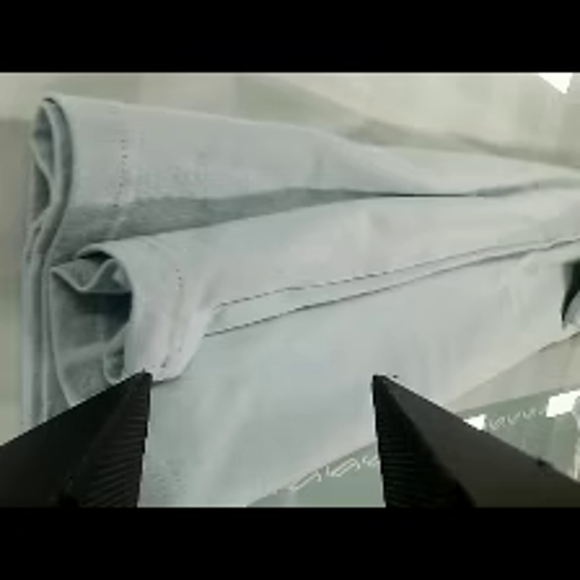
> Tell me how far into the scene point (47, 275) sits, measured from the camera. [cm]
19.2 centimetres
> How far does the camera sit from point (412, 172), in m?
0.323 metres
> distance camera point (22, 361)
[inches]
7.6 inches
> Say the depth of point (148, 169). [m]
0.209 metres
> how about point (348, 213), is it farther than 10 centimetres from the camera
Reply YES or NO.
YES
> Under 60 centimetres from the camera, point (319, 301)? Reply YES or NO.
YES
